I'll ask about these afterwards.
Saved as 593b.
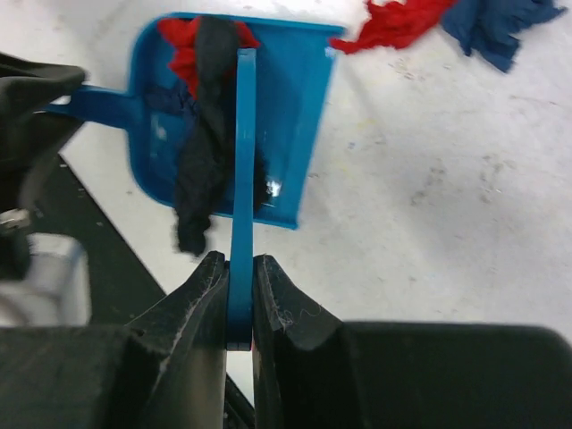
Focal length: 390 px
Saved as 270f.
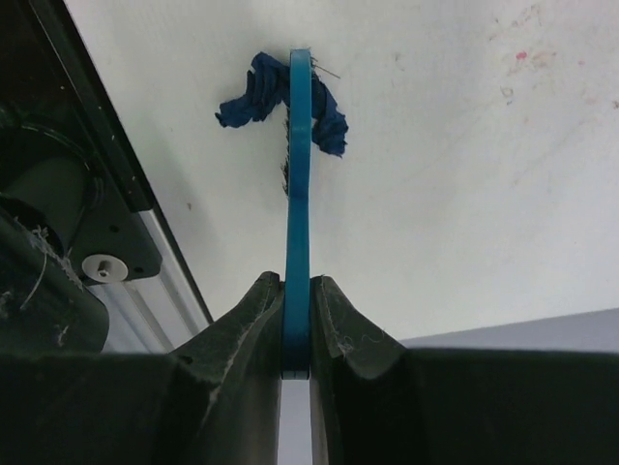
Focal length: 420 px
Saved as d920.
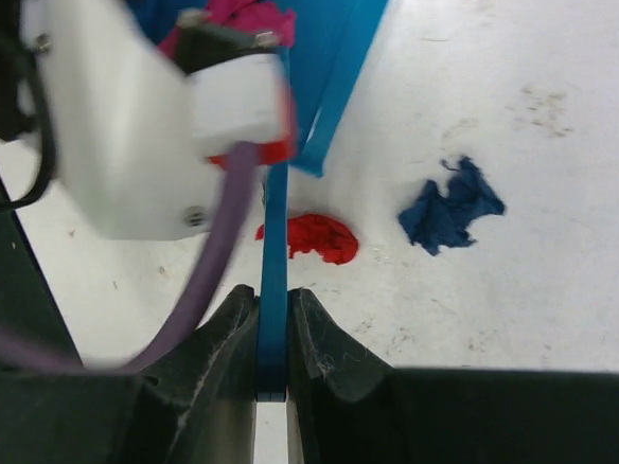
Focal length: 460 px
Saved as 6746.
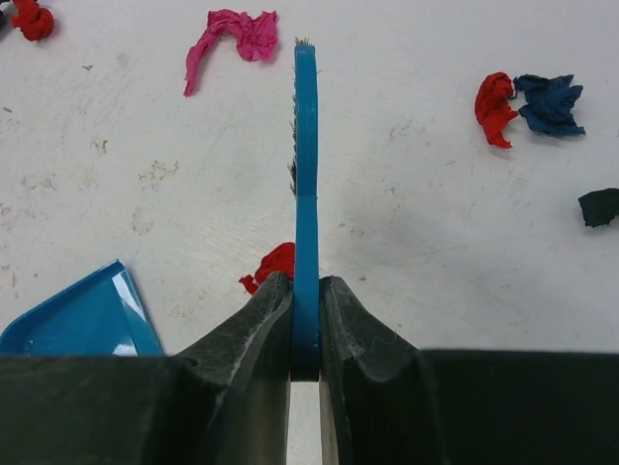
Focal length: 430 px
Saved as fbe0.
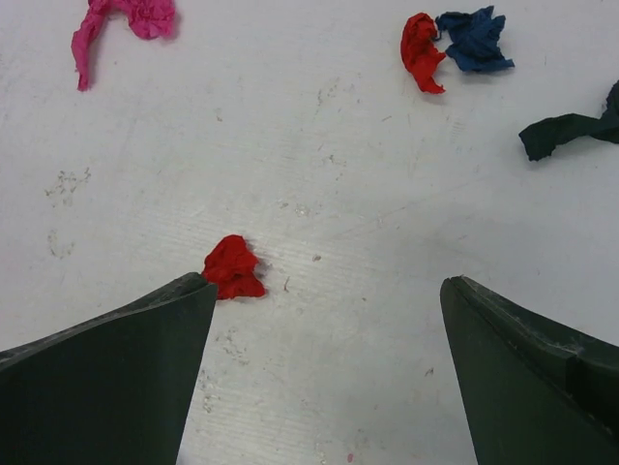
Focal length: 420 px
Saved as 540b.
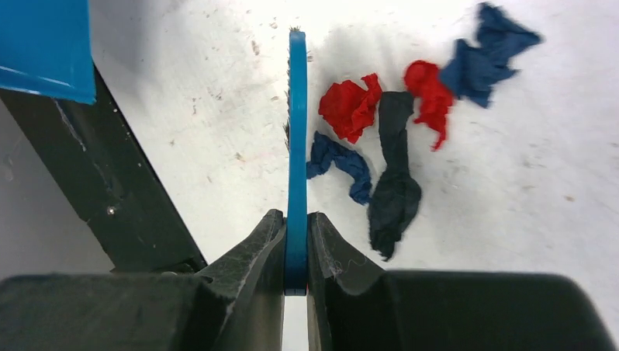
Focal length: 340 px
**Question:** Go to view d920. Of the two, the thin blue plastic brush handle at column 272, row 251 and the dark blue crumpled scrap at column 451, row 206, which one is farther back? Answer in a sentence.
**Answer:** Between the thin blue plastic brush handle at column 272, row 251 and the dark blue crumpled scrap at column 451, row 206, the one lying at greater depth is the dark blue crumpled scrap.

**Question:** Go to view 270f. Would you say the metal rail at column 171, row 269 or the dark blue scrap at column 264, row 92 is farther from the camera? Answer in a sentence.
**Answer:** Of the metal rail at column 171, row 269 and the dark blue scrap at column 264, row 92, the more remote from the camera is the metal rail.

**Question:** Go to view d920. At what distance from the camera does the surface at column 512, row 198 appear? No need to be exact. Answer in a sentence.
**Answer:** The range from the camera to the surface at column 512, row 198 is 29 centimeters.

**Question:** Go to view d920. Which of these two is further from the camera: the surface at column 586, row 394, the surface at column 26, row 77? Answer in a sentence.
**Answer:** Of the pair the surface at column 586, row 394 and the surface at column 26, row 77, the one farther out is the surface at column 26, row 77.

